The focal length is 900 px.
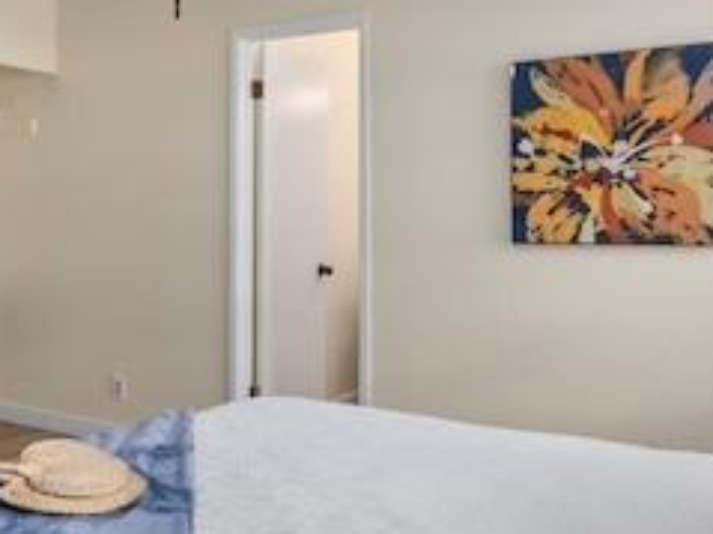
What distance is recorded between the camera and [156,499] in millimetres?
1867

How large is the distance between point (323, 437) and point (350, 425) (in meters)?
0.15

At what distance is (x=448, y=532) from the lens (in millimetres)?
1812

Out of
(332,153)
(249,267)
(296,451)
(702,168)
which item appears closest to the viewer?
(296,451)

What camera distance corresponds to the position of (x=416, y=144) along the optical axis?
3.98 m

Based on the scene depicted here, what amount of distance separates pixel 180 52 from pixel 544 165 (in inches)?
76.8

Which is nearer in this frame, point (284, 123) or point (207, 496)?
point (207, 496)

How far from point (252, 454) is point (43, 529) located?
28.4 inches

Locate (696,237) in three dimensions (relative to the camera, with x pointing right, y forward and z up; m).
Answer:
(1.19, 3.49, 0.12)

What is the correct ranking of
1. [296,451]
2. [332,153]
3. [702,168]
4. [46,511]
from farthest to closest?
[332,153] > [702,168] > [296,451] > [46,511]

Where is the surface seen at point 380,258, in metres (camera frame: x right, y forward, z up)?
(0.08, 4.07, 0.05)

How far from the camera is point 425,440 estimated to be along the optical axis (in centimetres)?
247

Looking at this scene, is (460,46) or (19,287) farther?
(19,287)

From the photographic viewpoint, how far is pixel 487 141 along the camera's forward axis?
3846 mm

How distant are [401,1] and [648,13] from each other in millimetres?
1015

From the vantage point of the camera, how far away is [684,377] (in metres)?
3.57

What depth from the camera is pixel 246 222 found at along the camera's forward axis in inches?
175

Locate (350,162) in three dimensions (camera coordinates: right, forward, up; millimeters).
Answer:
(-60, 5568, 649)

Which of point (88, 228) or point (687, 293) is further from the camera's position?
point (88, 228)

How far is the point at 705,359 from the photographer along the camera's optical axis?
11.6 feet

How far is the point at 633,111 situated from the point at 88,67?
2845 mm

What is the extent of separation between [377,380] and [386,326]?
244mm

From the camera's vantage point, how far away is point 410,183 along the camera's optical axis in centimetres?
400
